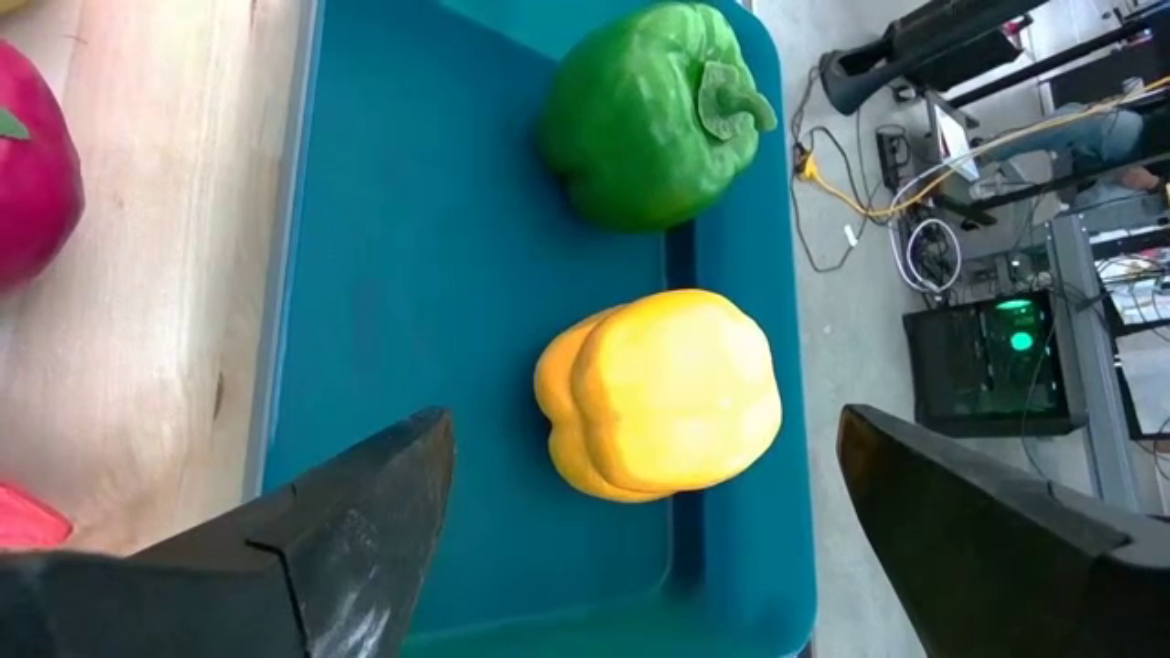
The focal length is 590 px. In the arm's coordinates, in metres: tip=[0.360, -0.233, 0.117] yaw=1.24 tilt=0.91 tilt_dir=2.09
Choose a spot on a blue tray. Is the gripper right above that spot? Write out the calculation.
Blue tray: at (448, 265)
Where the gripper would land: (394, 465)
Offset right in the image: about 0.012 m
Offset up in the image: about 0.073 m
Image right, in the arm's axes = (cos(yaw), sin(yaw)) = (cos(1.24), sin(1.24)) = (0.325, 0.946)
Image up, in the arm's axes = (-sin(yaw), cos(yaw)) = (-0.946, 0.325)
Move = offset right * image right + offset up * image up = 0.012 * (0.325, 0.946) + 0.073 * (-0.946, 0.325) = (-0.065, 0.035) m
Target = tip + move = (0.360, -0.233) + (-0.065, 0.035) = (0.295, -0.198) m
Distance to move = sqrt((-0.065)^2 + 0.035^2) = 0.074 m
Lined up (within 0.02 m)? 0.074 >= 0.02, so no
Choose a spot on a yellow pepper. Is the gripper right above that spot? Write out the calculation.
Yellow pepper: at (655, 377)
Where the gripper would land: (394, 465)
Offset right in the image: about 0.055 m
Offset up in the image: about 0.026 m
Image right, in the arm's axes = (cos(yaw), sin(yaw)) = (cos(1.24), sin(1.24)) = (0.325, 0.946)
Image up, in the arm's axes = (-sin(yaw), cos(yaw)) = (-0.946, 0.325)
Move = offset right * image right + offset up * image up = 0.055 * (0.325, 0.946) + 0.026 * (-0.946, 0.325) = (-0.007, 0.060) m
Target = tip + move = (0.360, -0.233) + (-0.007, 0.060) = (0.353, -0.173) m
Distance to move = sqrt((-0.007)^2 + 0.060^2) = 0.060 m
Lined up (within 0.02 m)? 0.060 >= 0.02, so no
